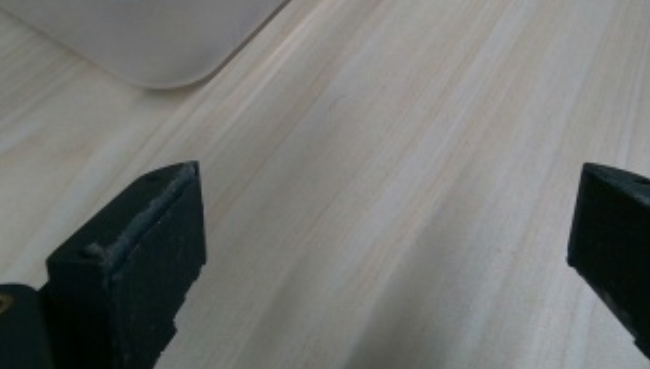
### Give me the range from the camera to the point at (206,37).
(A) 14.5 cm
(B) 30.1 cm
(A) 14.5 cm

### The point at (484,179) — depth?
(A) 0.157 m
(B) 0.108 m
(A) 0.157 m

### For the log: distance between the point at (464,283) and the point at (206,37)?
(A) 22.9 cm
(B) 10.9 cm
(B) 10.9 cm

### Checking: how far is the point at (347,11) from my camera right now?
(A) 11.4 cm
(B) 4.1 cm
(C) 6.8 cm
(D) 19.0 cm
(D) 19.0 cm

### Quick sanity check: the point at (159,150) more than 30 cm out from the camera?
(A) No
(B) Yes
(A) No

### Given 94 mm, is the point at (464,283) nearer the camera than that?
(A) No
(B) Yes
(A) No

